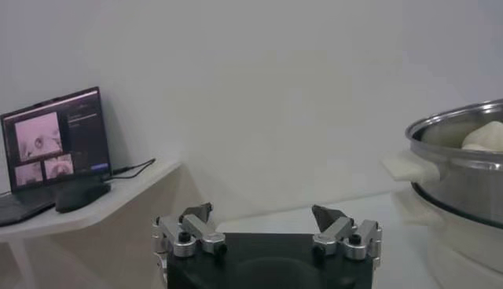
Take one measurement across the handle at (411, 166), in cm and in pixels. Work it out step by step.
Real span ≈ 6.8 cm
Edge pixels: (382, 163), (438, 169)
Span in pixels = √((438 - 382)² + (169 - 163)²) = 56 px
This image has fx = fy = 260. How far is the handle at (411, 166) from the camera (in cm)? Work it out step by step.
Depth = focal length · real span / span in pixels = 260 · 6.8 / 56 = 31.6 cm
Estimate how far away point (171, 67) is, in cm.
69.2
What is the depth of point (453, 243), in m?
0.30
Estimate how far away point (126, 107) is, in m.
0.73
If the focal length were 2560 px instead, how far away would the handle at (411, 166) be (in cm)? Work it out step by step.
Depth = focal length · real span / span in pixels = 2560 · 6.8 / 56 = 310.9 cm
